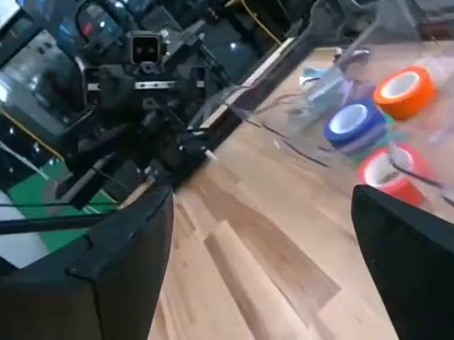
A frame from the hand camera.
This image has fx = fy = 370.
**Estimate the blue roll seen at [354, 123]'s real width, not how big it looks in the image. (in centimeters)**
6

